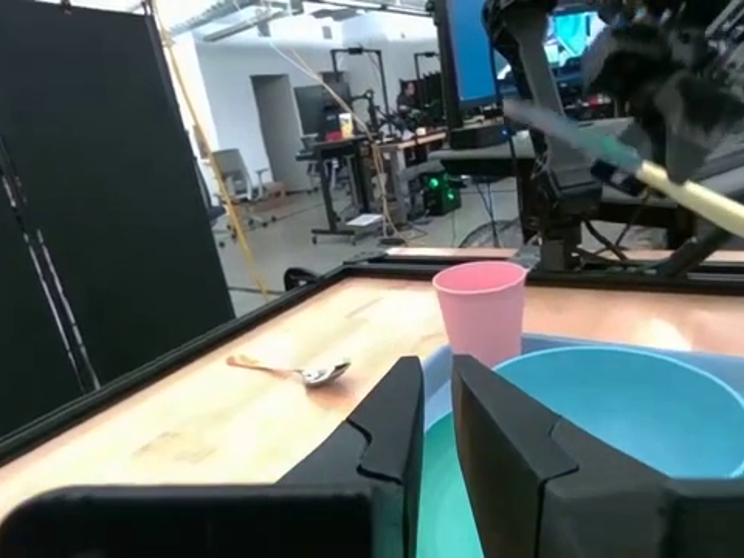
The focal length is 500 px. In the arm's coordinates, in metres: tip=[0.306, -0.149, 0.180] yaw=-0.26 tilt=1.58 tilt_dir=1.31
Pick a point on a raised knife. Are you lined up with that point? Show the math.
Raised knife: pixel (721, 208)
Where the gripper would land if lowered straight down: below the picture
Gap right in the picture: about 0.214 m
Gap up in the picture: about 0.238 m
Picture right, in the arm's axes = (cos(yaw), sin(yaw)) = (cos(-0.26), sin(-0.26)) = (0.966, -0.257)
Picture up, in the arm's axes = (-sin(yaw), cos(yaw)) = (0.257, 0.966)
Move = gap right * picture right + gap up * picture up = 0.214 * (0.966, -0.257) + 0.238 * (0.257, 0.966) = (0.268, 0.175) m
Target = tip + move = (0.306, -0.149) + (0.268, 0.175) = (0.574, 0.026) m
Distance to move = sqrt(0.268^2 + 0.175^2) = 0.320 m
Lined up (within 0.02 m)? 0.320 >= 0.02, so no
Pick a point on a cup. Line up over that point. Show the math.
Cup: pixel (482, 310)
Where the gripper would land if lowered straight down: below the picture
Gap right in the picture: about 0.060 m
Gap up in the picture: about 0.299 m
Picture right, in the arm's axes = (cos(yaw), sin(yaw)) = (cos(-0.26), sin(-0.26)) = (0.966, -0.257)
Picture up, in the arm's axes = (-sin(yaw), cos(yaw)) = (0.257, 0.966)
Move = gap right * picture right + gap up * picture up = 0.060 * (0.966, -0.257) + 0.299 * (0.257, 0.966) = (0.135, 0.273) m
Target = tip + move = (0.306, -0.149) + (0.135, 0.273) = (0.441, 0.124) m
Distance to move = sqrt(0.135^2 + 0.273^2) = 0.305 m
Lined up before the move (within 0.02 m)? 0.305 >= 0.02, so no
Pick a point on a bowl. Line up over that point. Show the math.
Bowl: pixel (628, 394)
Where the gripper would land if lowered straight down: below the picture
Gap right in the picture: about 0.135 m
Gap up in the picture: about 0.189 m
Picture right, in the arm's axes = (cos(yaw), sin(yaw)) = (cos(-0.26), sin(-0.26)) = (0.966, -0.257)
Picture up, in the arm's axes = (-sin(yaw), cos(yaw)) = (0.257, 0.966)
Move = gap right * picture right + gap up * picture up = 0.135 * (0.966, -0.257) + 0.189 * (0.257, 0.966) = (0.179, 0.148) m
Target = tip + move = (0.306, -0.149) + (0.179, 0.148) = (0.485, -0.001) m
Distance to move = sqrt(0.179^2 + 0.148^2) = 0.232 m
Lined up before the move (within 0.02 m)? 0.232 >= 0.02, so no
